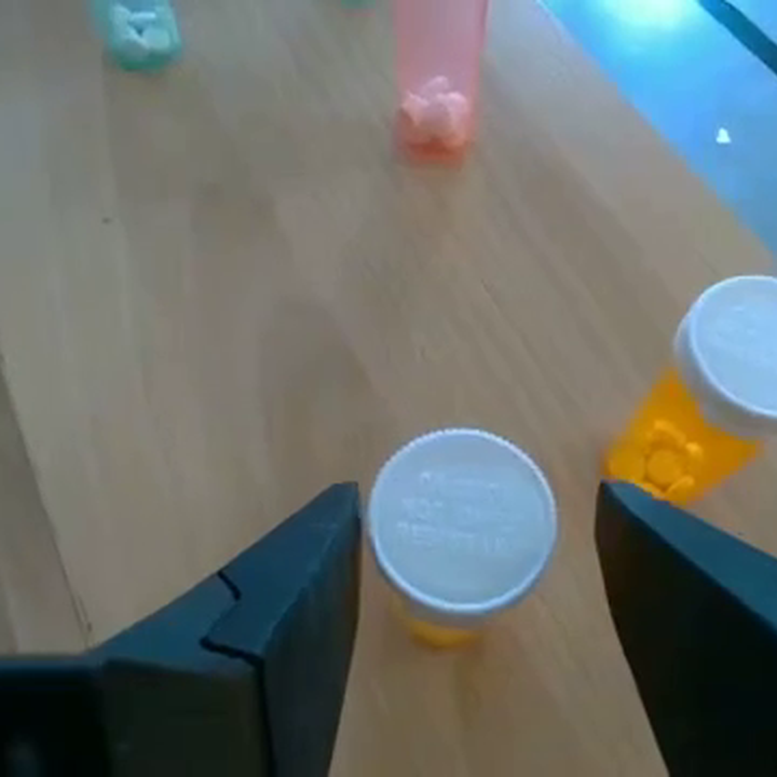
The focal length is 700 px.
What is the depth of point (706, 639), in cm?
7.4
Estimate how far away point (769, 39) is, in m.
1.683
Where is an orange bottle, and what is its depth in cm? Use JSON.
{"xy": [460, 529], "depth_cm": 9.6}
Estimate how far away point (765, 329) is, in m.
0.109
